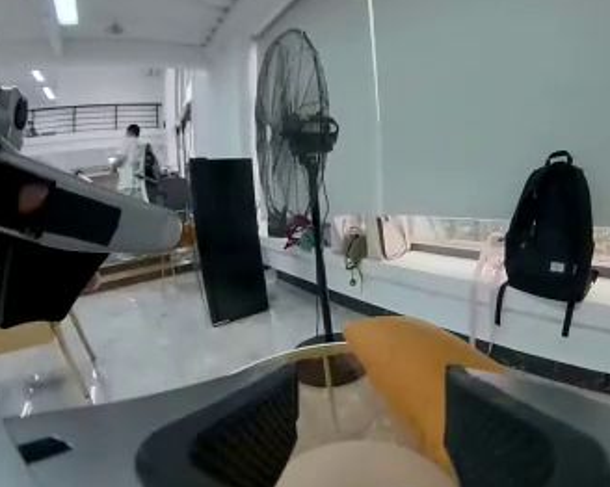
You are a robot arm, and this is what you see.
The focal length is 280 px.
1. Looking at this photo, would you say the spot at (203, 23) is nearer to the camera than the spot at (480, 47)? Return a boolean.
false
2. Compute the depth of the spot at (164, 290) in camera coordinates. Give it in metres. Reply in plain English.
The distance between the camera and the spot at (164, 290) comes out to 2.55 meters.
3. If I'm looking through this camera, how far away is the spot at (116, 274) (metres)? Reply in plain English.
The distance from the camera to the spot at (116, 274) is 2.83 meters.
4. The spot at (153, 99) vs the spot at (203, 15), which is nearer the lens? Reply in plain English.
Comparing how far the spot at (153, 99) and the spot at (203, 15) are from the camera, the nearer is the spot at (203, 15).
